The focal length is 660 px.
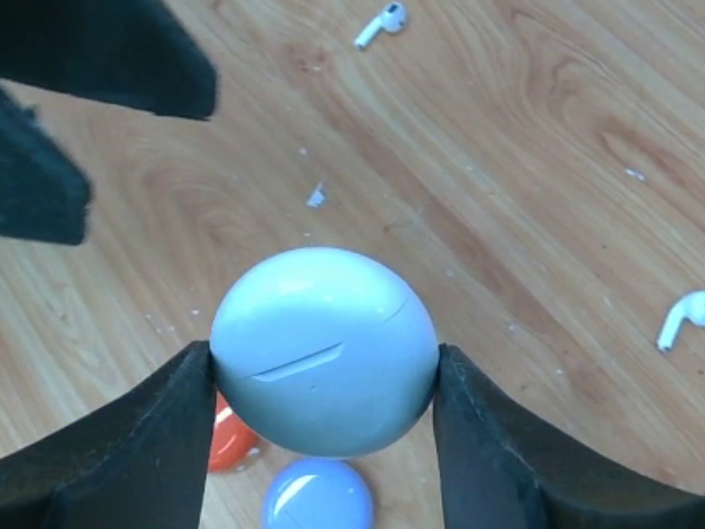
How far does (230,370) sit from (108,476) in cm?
5.5

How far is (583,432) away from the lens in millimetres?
290

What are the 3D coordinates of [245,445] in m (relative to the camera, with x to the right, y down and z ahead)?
(-0.049, 0.083, 0.299)

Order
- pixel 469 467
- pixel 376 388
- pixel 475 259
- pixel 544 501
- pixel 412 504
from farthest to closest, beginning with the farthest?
1. pixel 475 259
2. pixel 412 504
3. pixel 376 388
4. pixel 469 467
5. pixel 544 501

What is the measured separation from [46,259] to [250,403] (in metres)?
0.273

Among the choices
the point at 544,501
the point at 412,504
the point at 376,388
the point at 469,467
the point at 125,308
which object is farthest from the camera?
the point at 125,308

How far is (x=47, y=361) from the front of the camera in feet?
1.127

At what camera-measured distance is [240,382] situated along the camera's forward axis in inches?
5.29

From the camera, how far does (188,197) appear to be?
0.359 m

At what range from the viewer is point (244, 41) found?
1.256 ft

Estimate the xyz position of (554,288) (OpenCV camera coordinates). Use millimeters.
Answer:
(97, 11, 311)

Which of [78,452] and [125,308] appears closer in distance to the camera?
[78,452]

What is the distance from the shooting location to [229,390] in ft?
0.453

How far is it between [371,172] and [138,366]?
157 millimetres

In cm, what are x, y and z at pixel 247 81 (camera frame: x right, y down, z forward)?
(-6.0, -10.4, 37.4)

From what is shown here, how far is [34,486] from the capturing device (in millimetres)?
71

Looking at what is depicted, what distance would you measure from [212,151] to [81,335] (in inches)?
4.77

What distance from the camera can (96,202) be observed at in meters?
0.367

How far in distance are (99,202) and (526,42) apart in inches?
9.86

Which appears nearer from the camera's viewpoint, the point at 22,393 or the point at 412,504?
the point at 412,504

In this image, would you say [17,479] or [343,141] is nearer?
[17,479]

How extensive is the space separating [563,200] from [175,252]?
203 millimetres

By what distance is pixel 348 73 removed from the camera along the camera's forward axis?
365 mm
